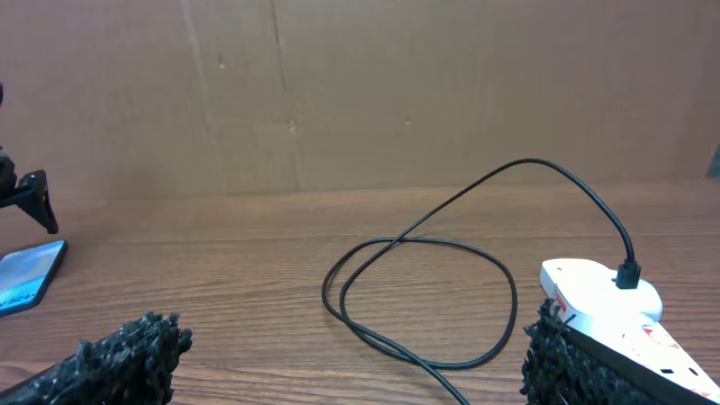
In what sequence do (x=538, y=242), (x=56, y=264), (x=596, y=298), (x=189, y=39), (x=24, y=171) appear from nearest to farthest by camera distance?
(x=596, y=298), (x=538, y=242), (x=56, y=264), (x=189, y=39), (x=24, y=171)

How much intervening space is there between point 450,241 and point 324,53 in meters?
0.338

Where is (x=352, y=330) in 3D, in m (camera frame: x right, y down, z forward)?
(-0.004, 0.122, 0.344)

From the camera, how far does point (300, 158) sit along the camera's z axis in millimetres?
633

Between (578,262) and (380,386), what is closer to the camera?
(380,386)

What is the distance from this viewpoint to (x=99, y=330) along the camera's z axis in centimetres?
37.0

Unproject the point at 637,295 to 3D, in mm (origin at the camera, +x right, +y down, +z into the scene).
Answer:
(213, 72, 275)

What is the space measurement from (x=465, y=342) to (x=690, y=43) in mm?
540

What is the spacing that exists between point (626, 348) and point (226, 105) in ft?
1.969

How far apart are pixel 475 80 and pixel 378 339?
1.369ft

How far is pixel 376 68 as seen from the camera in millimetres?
561

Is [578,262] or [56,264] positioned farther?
[56,264]

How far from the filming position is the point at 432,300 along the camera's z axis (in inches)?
14.65

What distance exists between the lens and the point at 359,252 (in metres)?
0.462

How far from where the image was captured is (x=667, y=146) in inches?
22.38

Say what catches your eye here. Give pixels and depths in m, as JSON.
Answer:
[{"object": "plain brown cardboard wall", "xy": [393, 91], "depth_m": 0.573}]

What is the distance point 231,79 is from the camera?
588 millimetres

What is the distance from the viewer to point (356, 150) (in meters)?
0.619
